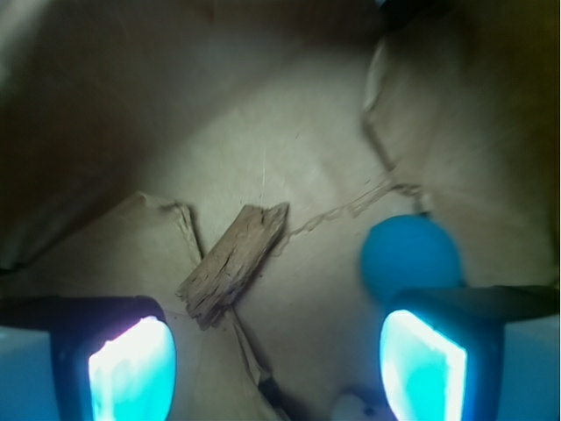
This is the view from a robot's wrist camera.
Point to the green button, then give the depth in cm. No green button in view.
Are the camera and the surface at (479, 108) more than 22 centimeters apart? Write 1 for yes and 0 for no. 0
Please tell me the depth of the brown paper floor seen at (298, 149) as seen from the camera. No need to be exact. 15 centimeters.
